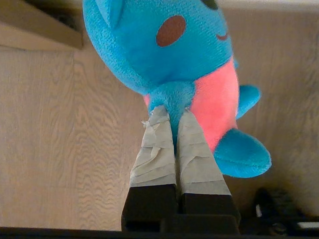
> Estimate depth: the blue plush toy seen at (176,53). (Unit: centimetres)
approximately 13.1 cm
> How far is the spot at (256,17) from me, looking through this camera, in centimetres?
approximately 58.0 cm
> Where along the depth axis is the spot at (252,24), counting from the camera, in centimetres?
approximately 58.3 cm
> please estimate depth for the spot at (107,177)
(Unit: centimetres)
approximately 64.8 cm
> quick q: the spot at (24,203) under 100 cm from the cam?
yep
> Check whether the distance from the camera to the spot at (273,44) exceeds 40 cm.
yep
